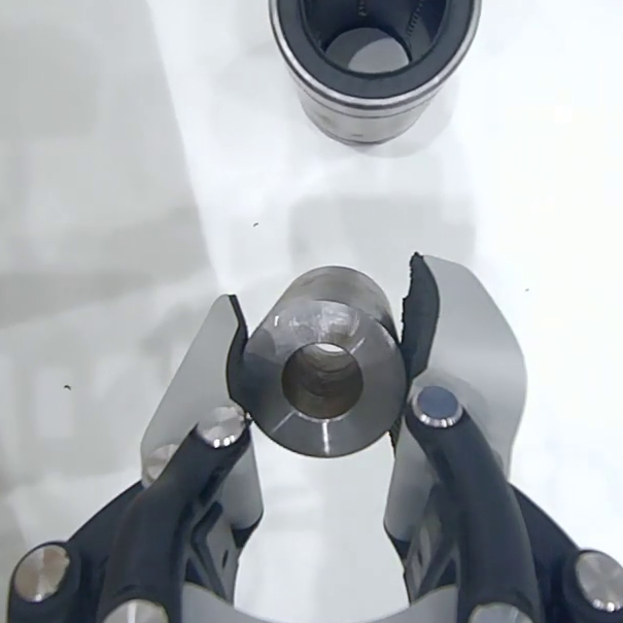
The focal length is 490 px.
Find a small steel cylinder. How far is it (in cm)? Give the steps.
Pixel: (327, 379)
Edge pixels: (243, 367), (400, 357)
Apparent size = sqrt((400 - 243)**2 + (367 - 357)**2) = 157 px
Physical size ~ 3.4 cm
Depth = focal length * physical size / apparent size = 490 * 3.4 / 157 = 10.6 cm
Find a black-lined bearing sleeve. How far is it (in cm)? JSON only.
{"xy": [375, 46], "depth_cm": 18.1}
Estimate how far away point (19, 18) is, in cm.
18.4
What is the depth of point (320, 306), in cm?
10.2
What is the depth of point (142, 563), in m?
0.07
